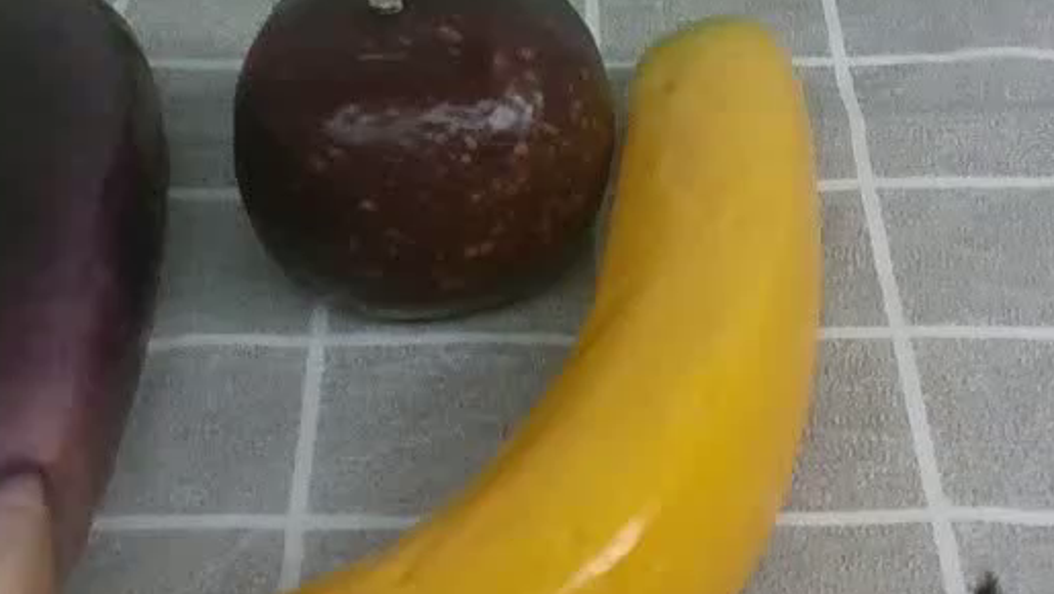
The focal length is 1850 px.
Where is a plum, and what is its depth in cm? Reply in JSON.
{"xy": [422, 130], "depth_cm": 29.7}
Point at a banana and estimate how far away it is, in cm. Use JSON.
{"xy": [533, 527], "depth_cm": 23.7}
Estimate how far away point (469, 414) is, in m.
0.313
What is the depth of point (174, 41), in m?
0.393
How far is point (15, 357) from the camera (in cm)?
26.6
